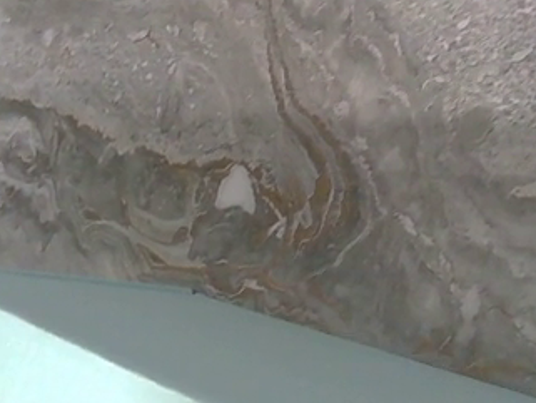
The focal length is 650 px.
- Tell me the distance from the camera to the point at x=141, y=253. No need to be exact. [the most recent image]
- Depth: 284 millimeters.
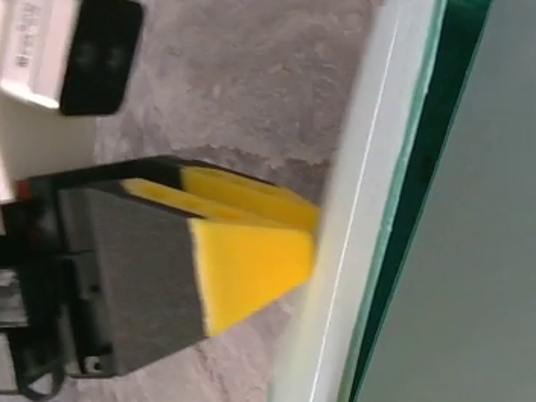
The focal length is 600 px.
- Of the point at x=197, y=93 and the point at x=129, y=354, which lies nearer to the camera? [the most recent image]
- Looks like the point at x=129, y=354.
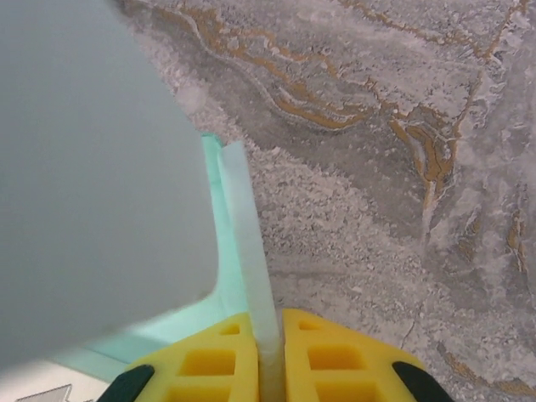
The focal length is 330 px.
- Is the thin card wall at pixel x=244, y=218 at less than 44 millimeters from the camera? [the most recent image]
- No
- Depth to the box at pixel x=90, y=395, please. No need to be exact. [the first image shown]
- About 118 millimeters.
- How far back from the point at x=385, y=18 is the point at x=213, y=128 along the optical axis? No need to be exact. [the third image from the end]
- 49 millimeters behind.
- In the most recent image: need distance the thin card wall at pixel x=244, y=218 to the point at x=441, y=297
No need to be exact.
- approx 81 millimeters
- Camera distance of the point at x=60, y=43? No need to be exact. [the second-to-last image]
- The point at x=60, y=43 sits about 194 millimeters away.
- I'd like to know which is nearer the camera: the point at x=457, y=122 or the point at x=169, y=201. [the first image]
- The point at x=457, y=122.
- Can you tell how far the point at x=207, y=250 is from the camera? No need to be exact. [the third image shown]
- It's about 122 millimeters away.
